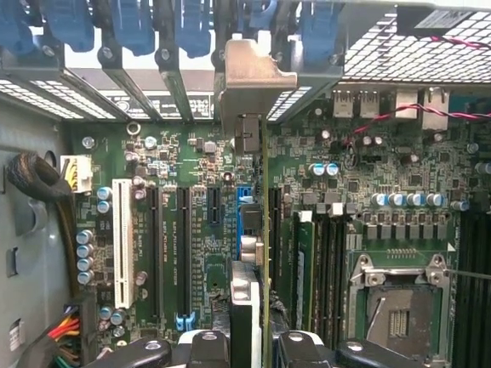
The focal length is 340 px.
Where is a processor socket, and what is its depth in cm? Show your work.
Pixel: (396, 316)
Opposite edges: (348, 309), (449, 311)
Span in the image = √((449 - 348)² + (311 - 309)²) = 101 px
Real span ≈ 7.8 cm
Depth = focal length · real span / span in the image = 340 · 7.8 / 101 = 26.3 cm
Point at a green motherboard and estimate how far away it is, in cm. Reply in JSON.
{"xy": [188, 162], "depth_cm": 23.1}
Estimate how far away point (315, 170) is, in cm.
22.6
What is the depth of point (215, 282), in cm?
23.7
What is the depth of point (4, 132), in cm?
16.3
